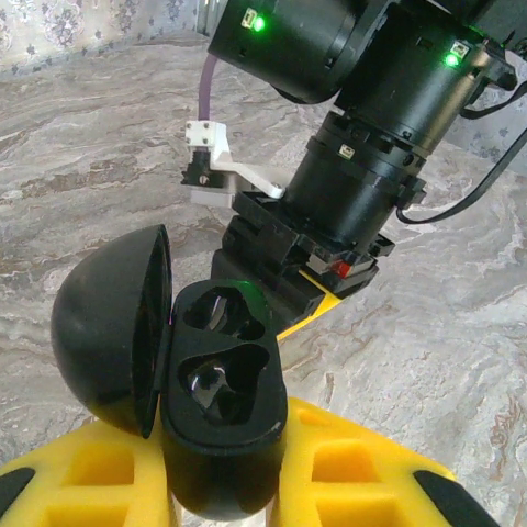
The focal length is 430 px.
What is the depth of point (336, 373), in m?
0.308
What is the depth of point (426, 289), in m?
0.385
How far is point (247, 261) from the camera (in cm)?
23.9
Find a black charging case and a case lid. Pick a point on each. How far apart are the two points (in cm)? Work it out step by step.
Black charging case: at (200, 357), depth ≈ 7.4 cm
Case lid: at (112, 307), depth ≈ 6.3 cm
Offset across the image ≈ 1.6 cm
Depth offset = 7.4 − 6.3 = 1.1 cm
Straight-line distance = √(offset across the image² + depth offset²) = √(1.6² + 1.1²) = 1.9 cm
